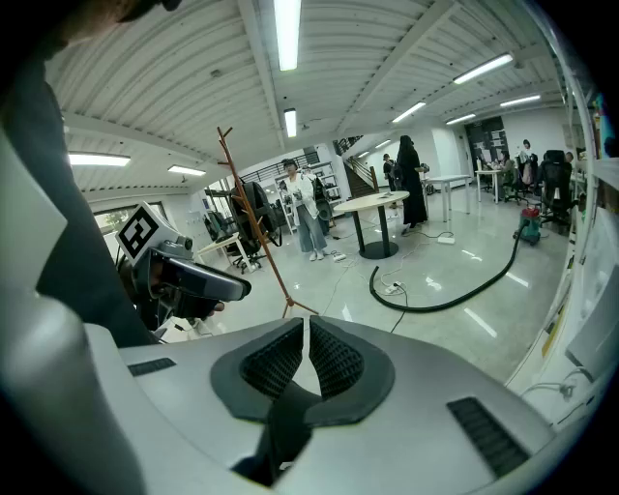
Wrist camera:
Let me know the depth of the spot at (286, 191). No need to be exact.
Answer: It's roughly 212 centimeters from the lens.
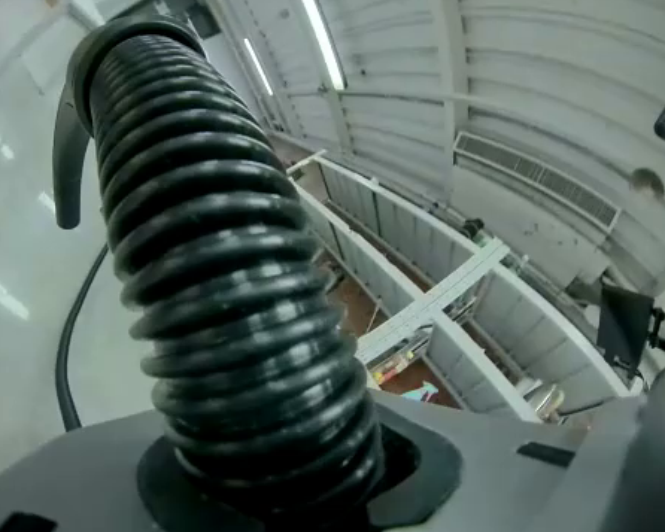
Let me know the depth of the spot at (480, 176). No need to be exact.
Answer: It's roughly 159 centimeters from the lens.
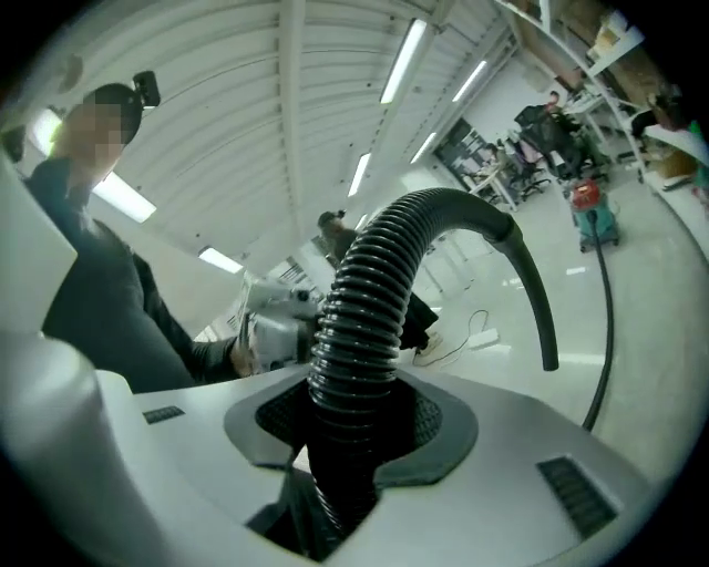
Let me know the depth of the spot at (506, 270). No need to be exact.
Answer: It's roughly 139 centimeters from the lens.
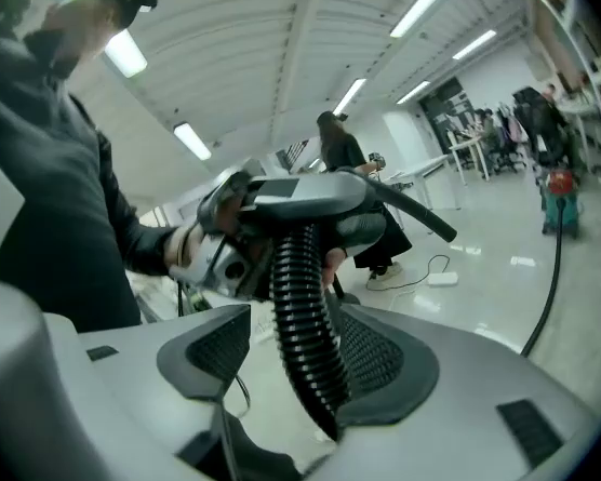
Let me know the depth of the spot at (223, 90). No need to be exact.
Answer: It's roughly 160 centimeters from the lens.
